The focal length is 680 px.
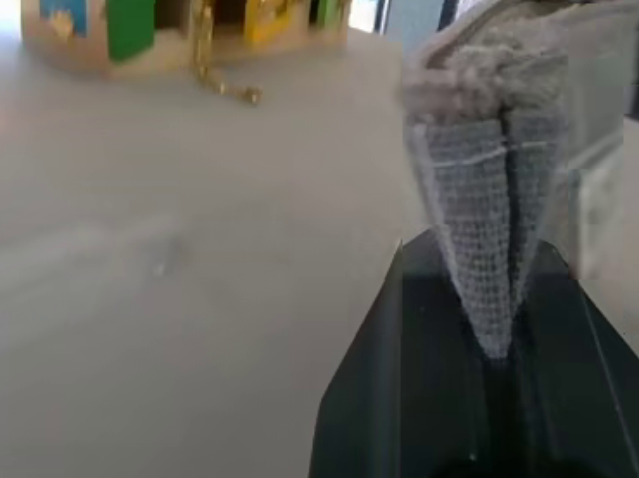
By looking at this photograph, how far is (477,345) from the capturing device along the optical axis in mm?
66

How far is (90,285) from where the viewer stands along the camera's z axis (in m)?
0.296

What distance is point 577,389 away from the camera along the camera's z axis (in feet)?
0.195

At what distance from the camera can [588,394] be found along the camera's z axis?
59 mm

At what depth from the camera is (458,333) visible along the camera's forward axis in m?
0.065

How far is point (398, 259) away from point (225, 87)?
1.584 ft

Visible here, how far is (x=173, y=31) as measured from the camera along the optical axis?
0.561m

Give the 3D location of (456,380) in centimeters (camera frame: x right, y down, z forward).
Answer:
(1.2, 1.3, 6.1)

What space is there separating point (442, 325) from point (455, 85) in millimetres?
23

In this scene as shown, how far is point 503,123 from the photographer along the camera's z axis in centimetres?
6.3

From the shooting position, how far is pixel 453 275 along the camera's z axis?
0.068m

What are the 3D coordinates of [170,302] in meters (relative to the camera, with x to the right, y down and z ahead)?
(-0.061, 0.026, 0.292)

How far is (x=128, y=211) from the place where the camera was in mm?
357

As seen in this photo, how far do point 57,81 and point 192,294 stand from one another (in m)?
0.282

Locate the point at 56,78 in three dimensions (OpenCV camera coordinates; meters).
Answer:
(-0.191, -0.118, 0.513)
